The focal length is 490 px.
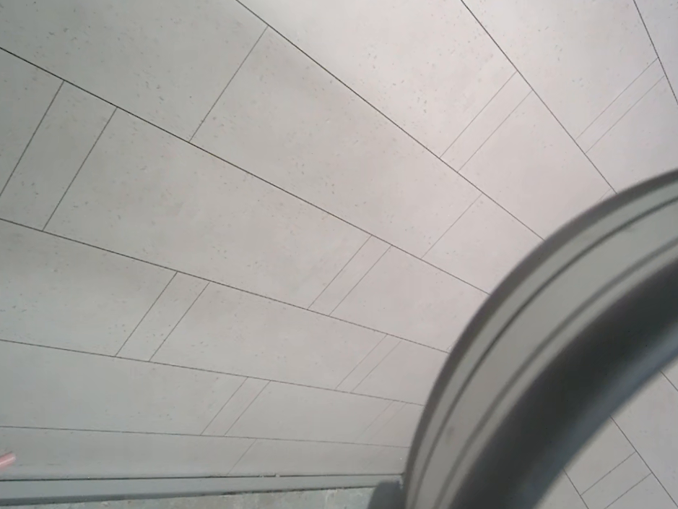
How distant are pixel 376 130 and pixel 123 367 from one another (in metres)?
0.38

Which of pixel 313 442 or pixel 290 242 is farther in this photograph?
pixel 313 442

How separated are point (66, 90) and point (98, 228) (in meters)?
0.13

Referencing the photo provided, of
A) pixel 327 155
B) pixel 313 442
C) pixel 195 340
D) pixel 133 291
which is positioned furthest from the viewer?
pixel 313 442

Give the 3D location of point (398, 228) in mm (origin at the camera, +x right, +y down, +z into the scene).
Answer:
(77, -30, 598)

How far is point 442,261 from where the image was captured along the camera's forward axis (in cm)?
66.8

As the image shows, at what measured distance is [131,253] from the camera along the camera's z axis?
1.653 feet

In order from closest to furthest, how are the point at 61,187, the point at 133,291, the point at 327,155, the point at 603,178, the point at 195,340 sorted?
the point at 61,187
the point at 327,155
the point at 133,291
the point at 195,340
the point at 603,178

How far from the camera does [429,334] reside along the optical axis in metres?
0.78

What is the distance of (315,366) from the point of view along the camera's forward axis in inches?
28.91

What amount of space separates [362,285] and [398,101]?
0.823 ft

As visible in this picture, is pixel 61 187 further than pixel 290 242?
No

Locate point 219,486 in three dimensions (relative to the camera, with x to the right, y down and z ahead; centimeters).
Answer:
(-17.4, 32.8, 79.6)

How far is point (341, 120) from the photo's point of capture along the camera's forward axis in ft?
1.55

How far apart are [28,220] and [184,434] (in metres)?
0.39

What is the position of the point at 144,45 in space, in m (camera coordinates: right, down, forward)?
(-0.143, -0.148, 0.381)

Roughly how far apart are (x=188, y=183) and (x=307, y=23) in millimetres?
175

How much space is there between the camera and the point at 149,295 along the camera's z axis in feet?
1.79

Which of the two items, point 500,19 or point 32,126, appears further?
point 500,19

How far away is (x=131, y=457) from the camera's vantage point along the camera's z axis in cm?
71.8

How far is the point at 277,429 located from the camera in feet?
2.66

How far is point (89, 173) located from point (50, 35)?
0.11 m

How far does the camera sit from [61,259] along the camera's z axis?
19.04 inches
